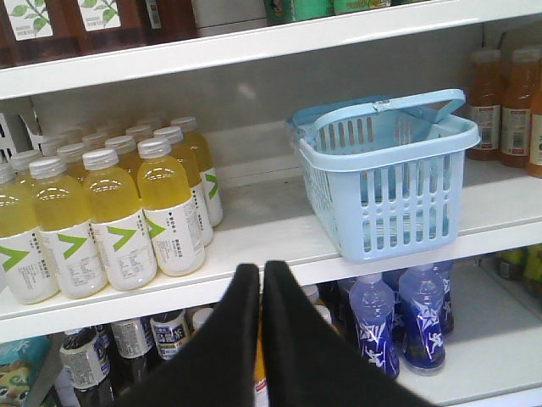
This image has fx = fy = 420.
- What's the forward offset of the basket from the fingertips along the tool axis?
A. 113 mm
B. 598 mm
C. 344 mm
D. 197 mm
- C.
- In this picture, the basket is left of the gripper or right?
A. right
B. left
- A.
